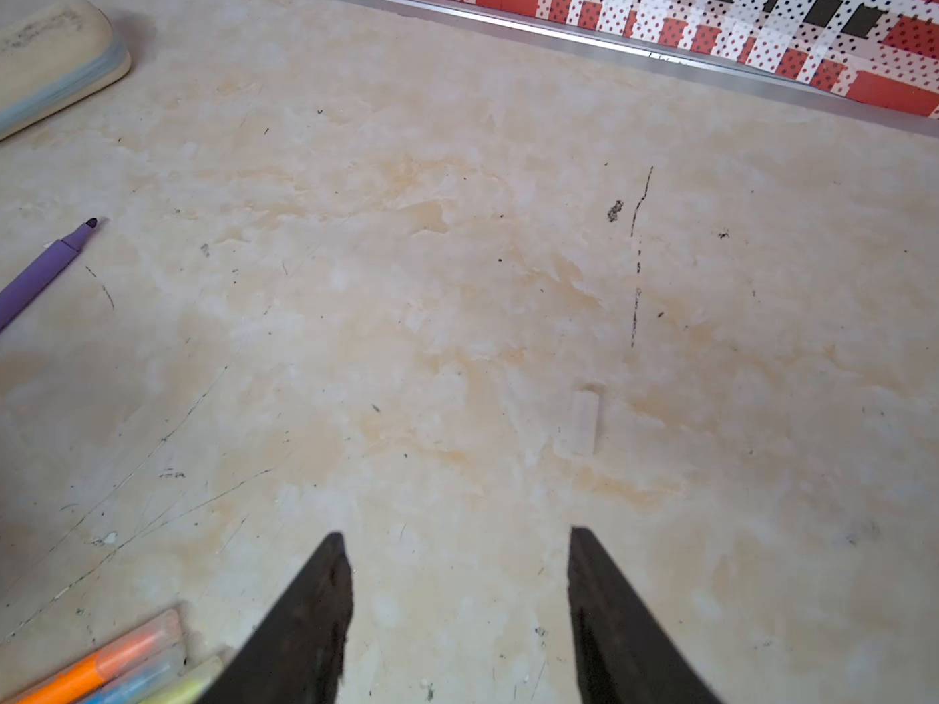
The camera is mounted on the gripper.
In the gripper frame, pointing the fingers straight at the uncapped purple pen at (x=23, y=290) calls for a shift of 0.316 m left and 0.046 m down.
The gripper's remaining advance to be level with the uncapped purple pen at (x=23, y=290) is 0.228 m.
